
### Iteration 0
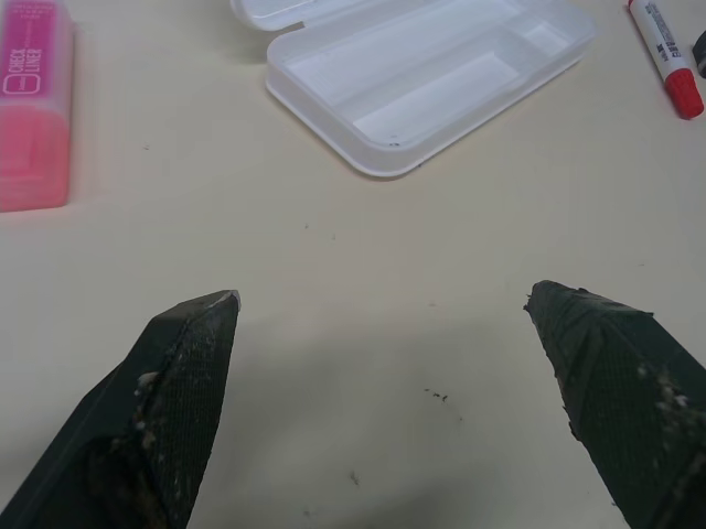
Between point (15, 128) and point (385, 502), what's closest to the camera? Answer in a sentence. Of point (15, 128) and point (385, 502), the shallower in depth is point (385, 502).

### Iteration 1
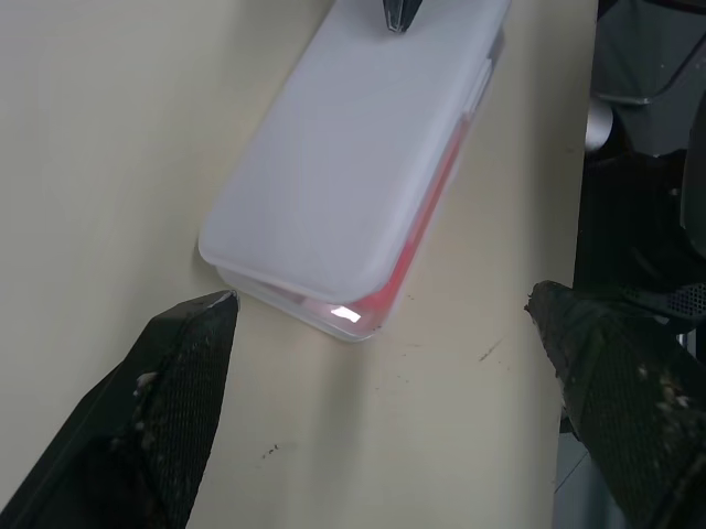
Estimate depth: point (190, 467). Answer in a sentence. The picture puts point (190, 467) at a depth of 71 millimeters.
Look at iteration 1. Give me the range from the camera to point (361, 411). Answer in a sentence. From where the picture was taken, point (361, 411) is about 213 millimeters away.
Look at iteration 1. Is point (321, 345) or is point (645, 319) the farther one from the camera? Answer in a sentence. Comparing how far point (321, 345) and point (645, 319) are from the camera, the farther is point (321, 345).
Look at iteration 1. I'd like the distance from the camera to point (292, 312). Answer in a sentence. The depth of point (292, 312) is 208 millimeters.
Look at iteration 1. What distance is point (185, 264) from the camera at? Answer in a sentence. The distance between the camera and point (185, 264) comes out to 206 millimeters.
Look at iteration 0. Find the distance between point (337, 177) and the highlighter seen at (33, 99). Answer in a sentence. The highlighter seen at (33, 99) lies at a distance from point (337, 177) of about 114 millimeters.
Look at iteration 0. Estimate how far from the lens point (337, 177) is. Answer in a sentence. The distance between the camera and point (337, 177) comes out to 183 millimeters.
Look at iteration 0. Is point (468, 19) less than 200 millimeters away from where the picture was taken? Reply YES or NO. NO
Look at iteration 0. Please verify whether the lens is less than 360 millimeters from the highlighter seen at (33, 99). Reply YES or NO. YES
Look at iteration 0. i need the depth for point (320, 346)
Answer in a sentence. The distance from the camera to point (320, 346) is 136 millimeters.
